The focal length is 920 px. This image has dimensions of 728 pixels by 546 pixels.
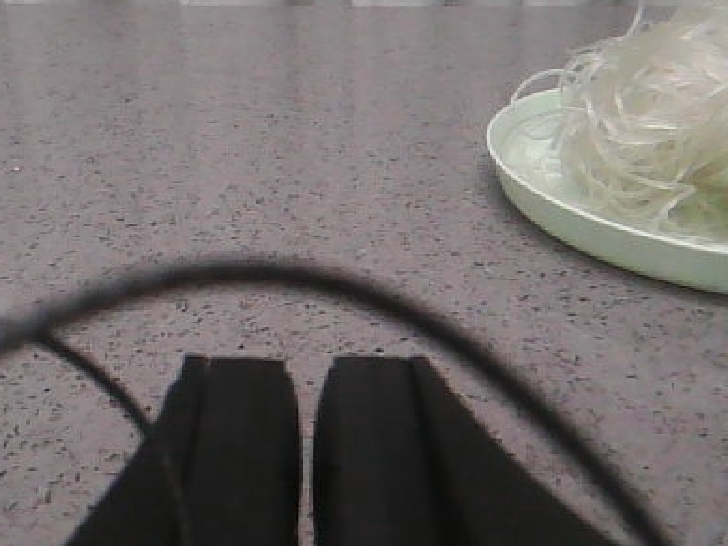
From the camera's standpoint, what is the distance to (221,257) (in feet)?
1.069

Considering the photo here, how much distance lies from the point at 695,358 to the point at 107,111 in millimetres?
314

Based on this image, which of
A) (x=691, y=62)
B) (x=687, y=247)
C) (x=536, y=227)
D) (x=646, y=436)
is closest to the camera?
(x=646, y=436)

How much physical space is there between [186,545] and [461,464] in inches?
1.09

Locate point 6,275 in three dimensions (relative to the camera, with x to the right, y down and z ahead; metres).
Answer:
(-0.123, 0.001, 0.310)

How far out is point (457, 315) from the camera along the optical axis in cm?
29.6

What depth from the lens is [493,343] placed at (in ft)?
0.928

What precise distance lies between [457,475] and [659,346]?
212mm

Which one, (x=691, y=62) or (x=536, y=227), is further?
(x=536, y=227)

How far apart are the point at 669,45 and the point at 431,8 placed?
0.372 meters

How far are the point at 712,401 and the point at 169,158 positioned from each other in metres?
0.251

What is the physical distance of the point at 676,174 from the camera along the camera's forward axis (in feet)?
1.090

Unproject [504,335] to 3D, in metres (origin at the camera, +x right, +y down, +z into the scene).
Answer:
(0.043, 0.019, 0.286)

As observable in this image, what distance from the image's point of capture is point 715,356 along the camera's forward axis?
282mm

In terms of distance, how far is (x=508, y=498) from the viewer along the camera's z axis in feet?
0.280

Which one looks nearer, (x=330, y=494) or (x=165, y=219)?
(x=330, y=494)

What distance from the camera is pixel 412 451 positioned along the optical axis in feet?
0.329

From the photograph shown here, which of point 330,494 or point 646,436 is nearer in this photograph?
point 330,494

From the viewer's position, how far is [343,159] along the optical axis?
41.3 centimetres

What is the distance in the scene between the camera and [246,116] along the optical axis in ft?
1.513

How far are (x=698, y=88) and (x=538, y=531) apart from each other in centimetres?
27.7

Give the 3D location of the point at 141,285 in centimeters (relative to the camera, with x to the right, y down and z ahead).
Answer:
(-5.8, 0.3, 23.8)

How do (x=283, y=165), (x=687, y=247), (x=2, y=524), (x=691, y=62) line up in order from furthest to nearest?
1. (x=283, y=165)
2. (x=691, y=62)
3. (x=687, y=247)
4. (x=2, y=524)
